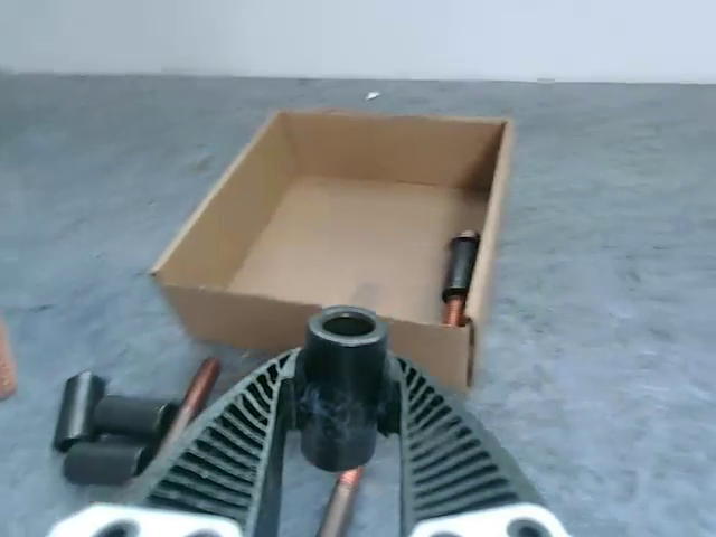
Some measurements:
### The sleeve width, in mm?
21 mm

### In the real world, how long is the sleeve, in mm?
38 mm

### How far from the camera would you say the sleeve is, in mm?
108 mm

